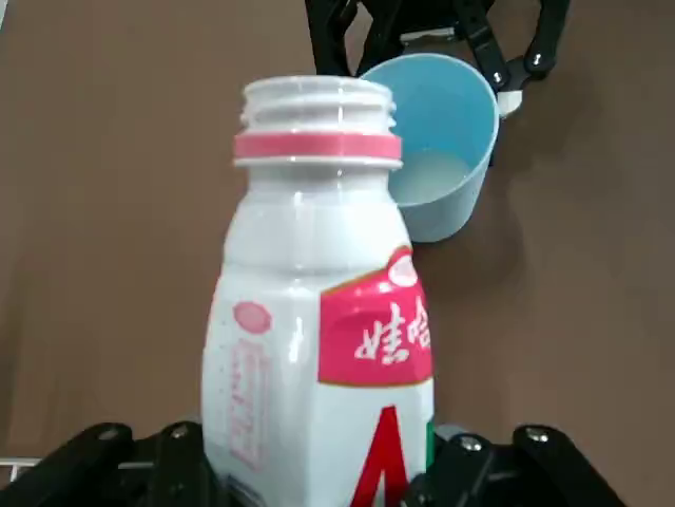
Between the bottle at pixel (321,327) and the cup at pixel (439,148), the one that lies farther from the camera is the cup.
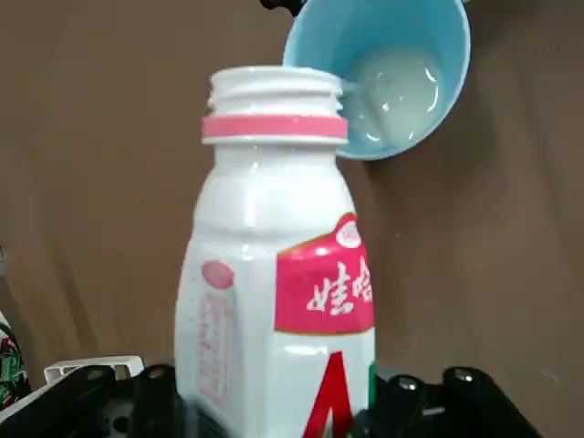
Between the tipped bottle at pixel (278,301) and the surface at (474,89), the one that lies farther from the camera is the surface at (474,89).
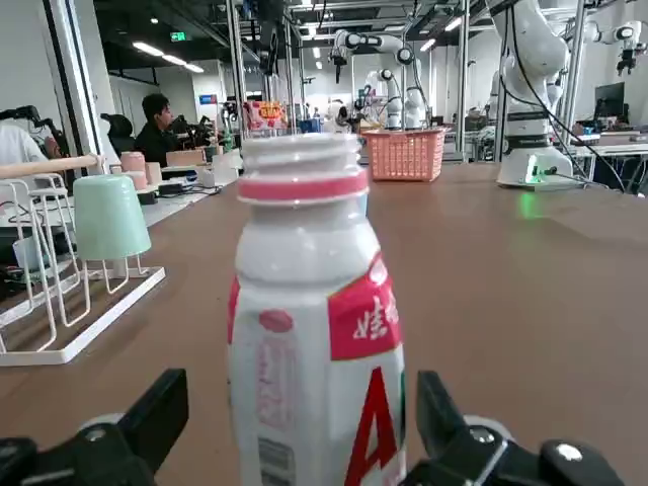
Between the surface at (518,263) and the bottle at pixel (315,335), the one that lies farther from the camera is the surface at (518,263).
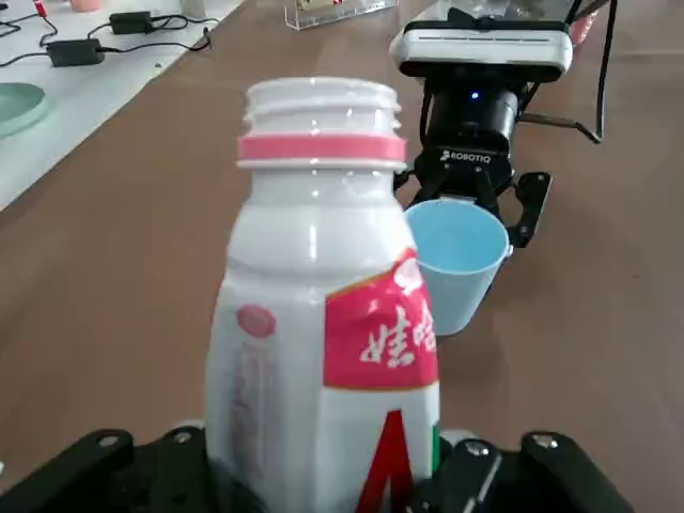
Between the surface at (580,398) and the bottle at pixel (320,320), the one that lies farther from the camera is the surface at (580,398).
